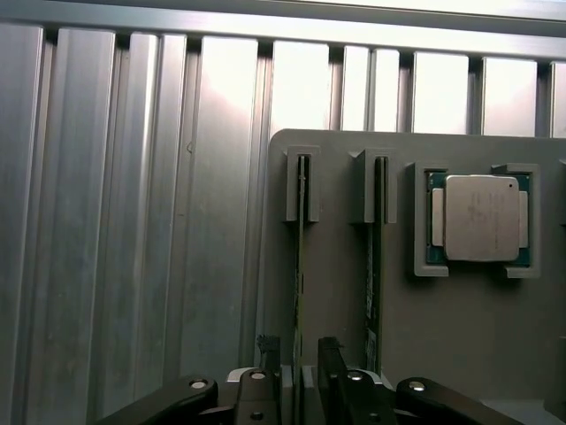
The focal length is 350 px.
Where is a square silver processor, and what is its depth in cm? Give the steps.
Location: (482, 220)
Edge pixels: (481, 175), (481, 261)
Size in pixels = 261 - 175 = 86 px
True size ~ 4.2 cm
Depth = focal length * true size / size in pixels = 350 * 4.2 / 86 = 17.1 cm
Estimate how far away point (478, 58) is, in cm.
19.9
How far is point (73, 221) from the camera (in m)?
0.188
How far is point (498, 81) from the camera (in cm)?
19.7
